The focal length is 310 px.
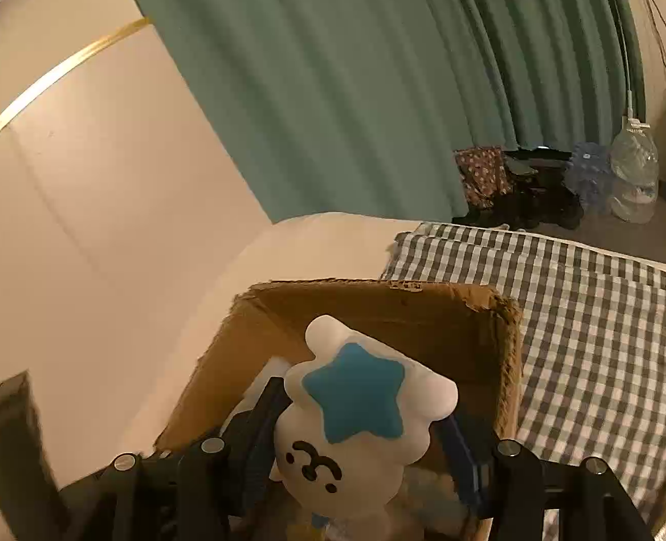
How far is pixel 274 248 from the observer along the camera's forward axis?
57.9cm

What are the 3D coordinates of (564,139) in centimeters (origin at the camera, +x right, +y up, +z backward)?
(127.2, 79.0, -131.2)

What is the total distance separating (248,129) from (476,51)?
4.532ft

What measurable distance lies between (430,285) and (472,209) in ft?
4.135

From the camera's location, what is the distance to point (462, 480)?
2.45 inches

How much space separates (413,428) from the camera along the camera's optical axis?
73 millimetres

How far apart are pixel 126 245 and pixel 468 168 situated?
1337 mm

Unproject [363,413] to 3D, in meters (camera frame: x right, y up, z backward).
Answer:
(0.008, -0.038, -0.077)

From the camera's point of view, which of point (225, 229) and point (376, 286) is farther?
point (225, 229)

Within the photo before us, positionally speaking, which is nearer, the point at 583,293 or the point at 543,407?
the point at 543,407

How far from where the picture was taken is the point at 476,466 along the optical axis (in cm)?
6.0

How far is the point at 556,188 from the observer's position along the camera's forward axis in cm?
112.9

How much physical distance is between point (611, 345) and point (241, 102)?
76.8 centimetres

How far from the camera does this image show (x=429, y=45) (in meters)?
1.012

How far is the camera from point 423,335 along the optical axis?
0.646 feet

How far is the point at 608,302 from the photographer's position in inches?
8.34

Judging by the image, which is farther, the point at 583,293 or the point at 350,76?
the point at 350,76

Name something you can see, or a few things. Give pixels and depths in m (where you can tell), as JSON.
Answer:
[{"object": "water jug", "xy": [634, 176]}, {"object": "open cardboard box", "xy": [387, 288], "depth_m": 0.183}, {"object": "checked cloth", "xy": [616, 319], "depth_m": 0.199}, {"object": "blue star", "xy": [356, 401]}]
